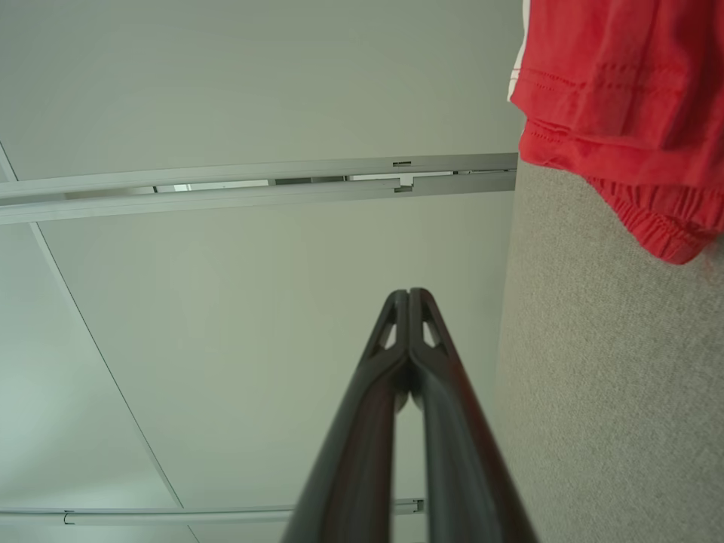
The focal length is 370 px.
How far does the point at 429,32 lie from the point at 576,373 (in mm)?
523

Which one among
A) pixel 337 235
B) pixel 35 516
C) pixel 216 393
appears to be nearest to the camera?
pixel 337 235

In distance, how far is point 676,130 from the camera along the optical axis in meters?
0.10

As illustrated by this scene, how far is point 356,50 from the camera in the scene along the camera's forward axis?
56.1cm

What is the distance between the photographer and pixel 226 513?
1122 mm

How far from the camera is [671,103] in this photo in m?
0.10

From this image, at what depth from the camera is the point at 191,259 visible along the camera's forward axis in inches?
28.81

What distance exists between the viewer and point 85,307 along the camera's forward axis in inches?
31.33

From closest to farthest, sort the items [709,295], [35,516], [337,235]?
[709,295]
[337,235]
[35,516]

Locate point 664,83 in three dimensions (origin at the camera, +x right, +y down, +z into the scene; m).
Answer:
(0.087, -0.055, 0.097)

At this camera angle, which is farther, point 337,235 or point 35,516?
point 35,516

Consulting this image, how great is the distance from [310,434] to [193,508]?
50.1 cm

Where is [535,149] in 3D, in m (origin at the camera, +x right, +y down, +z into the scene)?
(0.089, -0.062, 0.181)

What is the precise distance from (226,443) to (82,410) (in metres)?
0.35

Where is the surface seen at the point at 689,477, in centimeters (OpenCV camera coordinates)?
(16.4, 10.4, 16.7)

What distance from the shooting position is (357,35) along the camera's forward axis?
0.55 metres

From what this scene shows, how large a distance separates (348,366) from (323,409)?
0.461 ft

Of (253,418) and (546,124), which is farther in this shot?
(253,418)

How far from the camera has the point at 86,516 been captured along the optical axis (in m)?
1.15

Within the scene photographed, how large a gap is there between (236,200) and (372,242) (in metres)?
0.25

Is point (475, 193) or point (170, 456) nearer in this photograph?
point (475, 193)

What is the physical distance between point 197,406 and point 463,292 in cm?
67.6

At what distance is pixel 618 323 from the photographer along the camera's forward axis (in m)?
0.22
